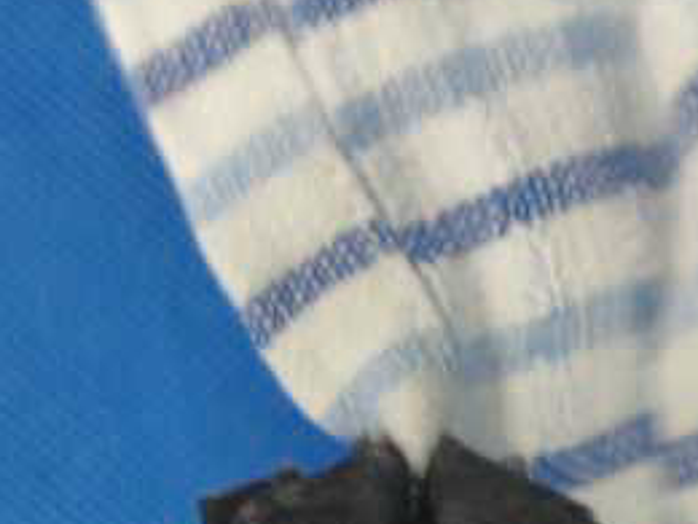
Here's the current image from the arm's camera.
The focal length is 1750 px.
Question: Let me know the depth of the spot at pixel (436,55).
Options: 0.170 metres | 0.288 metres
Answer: 0.170 metres

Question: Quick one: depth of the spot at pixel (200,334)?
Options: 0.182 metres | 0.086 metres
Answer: 0.182 metres

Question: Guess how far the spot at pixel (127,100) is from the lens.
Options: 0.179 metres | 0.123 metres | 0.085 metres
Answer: 0.179 metres

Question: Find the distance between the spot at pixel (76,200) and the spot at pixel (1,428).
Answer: 0.026 metres

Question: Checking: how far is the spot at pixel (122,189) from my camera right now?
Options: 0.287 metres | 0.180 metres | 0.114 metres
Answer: 0.180 metres

